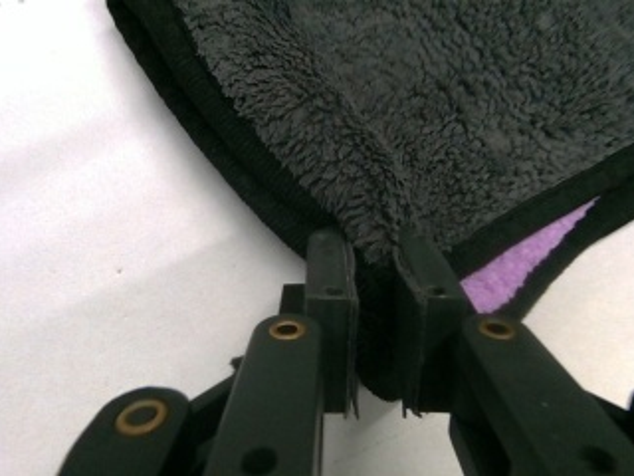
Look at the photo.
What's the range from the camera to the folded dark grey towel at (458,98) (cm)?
12.1
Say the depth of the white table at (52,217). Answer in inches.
4.3
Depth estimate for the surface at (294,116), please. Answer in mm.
98
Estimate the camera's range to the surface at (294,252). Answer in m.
0.115
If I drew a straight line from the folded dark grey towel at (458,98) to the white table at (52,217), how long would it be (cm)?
11.4
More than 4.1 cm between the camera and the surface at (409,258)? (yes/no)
yes
